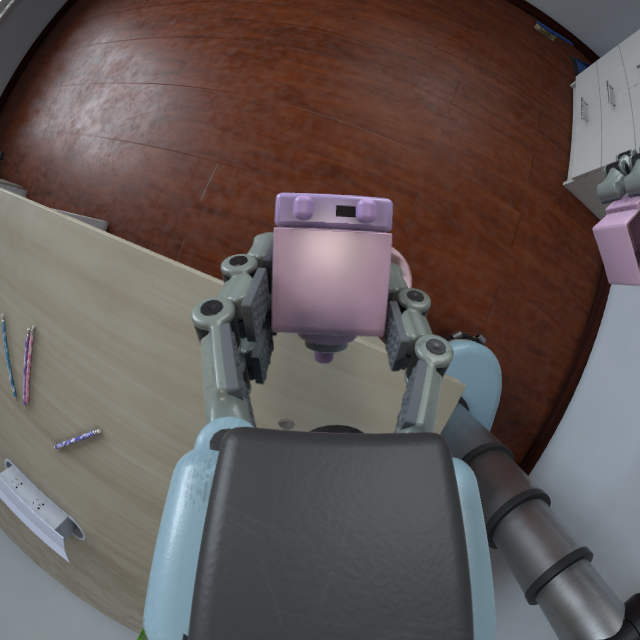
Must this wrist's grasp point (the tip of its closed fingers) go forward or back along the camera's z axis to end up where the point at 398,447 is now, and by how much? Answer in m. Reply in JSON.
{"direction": "back", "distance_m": 0.110}

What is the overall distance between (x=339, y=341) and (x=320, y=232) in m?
0.047

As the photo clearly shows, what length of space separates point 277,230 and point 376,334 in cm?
5.8

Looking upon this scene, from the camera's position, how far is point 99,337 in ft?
0.978

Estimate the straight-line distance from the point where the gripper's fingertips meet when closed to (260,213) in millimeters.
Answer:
969

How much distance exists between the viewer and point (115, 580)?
1.227 feet

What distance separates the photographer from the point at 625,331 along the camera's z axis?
2.551ft

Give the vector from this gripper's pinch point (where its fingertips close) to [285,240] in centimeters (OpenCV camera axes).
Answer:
(-1.8, -1.2, -3.5)

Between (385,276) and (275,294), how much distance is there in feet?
0.144

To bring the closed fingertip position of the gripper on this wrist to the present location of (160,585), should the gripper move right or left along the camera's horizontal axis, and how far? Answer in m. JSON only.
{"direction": "left", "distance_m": 0.032}

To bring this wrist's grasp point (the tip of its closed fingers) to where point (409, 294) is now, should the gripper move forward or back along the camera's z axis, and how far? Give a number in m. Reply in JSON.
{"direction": "back", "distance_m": 0.023}

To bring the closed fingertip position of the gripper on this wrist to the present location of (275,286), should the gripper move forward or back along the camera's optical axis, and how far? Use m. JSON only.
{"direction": "back", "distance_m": 0.030}

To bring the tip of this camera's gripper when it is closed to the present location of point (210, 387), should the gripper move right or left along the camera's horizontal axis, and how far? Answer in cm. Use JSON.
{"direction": "left", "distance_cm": 3.3}

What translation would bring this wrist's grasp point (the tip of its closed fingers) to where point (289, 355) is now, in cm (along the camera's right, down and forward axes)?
(-3.5, 5.4, 15.0)

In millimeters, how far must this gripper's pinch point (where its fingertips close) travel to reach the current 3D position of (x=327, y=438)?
114

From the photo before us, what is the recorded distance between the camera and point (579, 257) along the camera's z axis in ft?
3.260

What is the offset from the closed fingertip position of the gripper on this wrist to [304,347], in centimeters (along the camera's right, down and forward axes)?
(-2.0, 4.6, 14.9)

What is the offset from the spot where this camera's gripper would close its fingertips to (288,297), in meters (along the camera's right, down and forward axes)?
(-0.017, 0.010, -0.029)

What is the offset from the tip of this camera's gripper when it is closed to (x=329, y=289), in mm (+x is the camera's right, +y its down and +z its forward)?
(-1, 7, -30)

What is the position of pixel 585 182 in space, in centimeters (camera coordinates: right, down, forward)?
(117.3, -60.7, 82.2)
